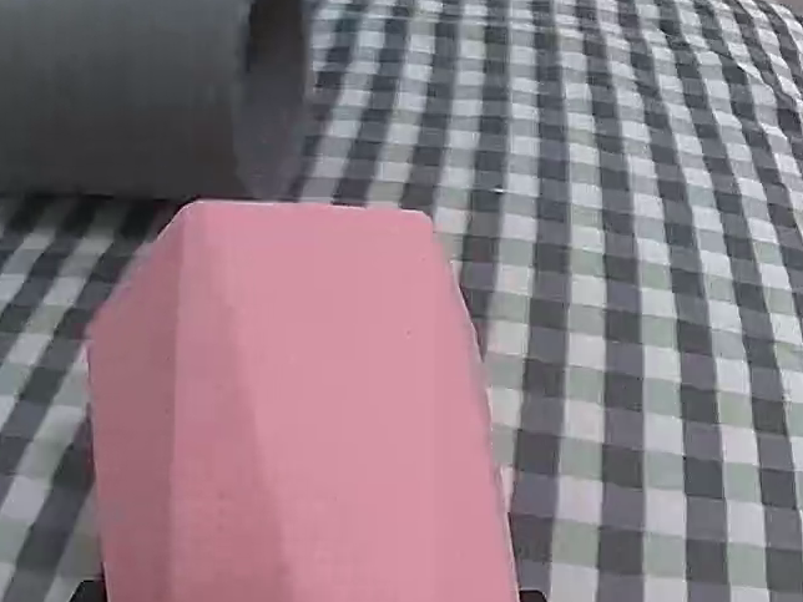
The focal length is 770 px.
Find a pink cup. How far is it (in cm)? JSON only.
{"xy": [302, 563], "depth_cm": 8.4}
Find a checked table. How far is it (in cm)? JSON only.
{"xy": [751, 314], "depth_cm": 17.7}
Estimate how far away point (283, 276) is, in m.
0.101
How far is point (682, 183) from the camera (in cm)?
21.0
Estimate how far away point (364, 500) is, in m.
0.089
